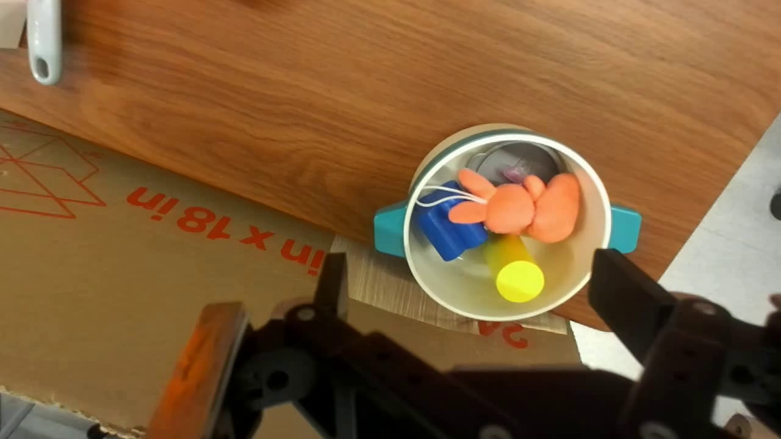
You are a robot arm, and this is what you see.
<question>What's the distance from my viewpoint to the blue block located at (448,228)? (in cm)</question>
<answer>Measured from the camera, the blue block located at (448,228) is 29.8 cm away.</answer>
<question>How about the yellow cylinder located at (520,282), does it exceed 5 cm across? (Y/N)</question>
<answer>N</answer>
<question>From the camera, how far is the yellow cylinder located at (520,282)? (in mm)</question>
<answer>The distance from the camera to the yellow cylinder located at (520,282) is 278 mm.</answer>
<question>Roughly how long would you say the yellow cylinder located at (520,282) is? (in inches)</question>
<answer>The maximum extent of the yellow cylinder located at (520,282) is roughly 1.9 in.</answer>
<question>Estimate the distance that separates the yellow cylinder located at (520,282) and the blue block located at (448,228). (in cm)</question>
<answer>The vector from the yellow cylinder located at (520,282) to the blue block located at (448,228) has a length of 5.7 cm.</answer>
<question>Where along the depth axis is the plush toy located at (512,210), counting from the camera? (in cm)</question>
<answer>The plush toy located at (512,210) appears at a camera distance of 28.8 cm.</answer>
